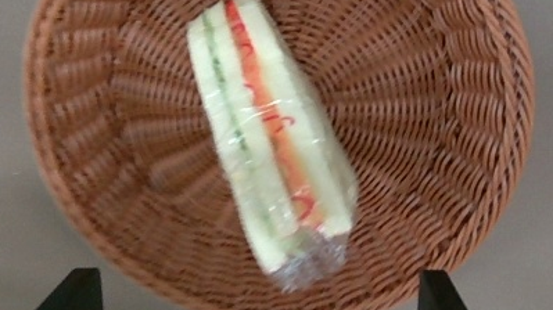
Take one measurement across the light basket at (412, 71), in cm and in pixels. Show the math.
True size ≈ 28.4 cm
Opposite edges: (25, 90), (532, 90)
Size in pixels = 532 − 25 = 507 px
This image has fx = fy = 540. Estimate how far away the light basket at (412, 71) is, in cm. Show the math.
Distance = focal length × true size / size in pixels = 540 × 28.4 / 507 = 30.2 cm
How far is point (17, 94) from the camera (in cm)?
36.8
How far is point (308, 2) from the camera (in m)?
0.321
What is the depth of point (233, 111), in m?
0.279
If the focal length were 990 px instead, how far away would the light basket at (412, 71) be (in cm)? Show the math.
Distance = focal length × true size / size in pixels = 990 × 28.4 / 507 = 55.5 cm
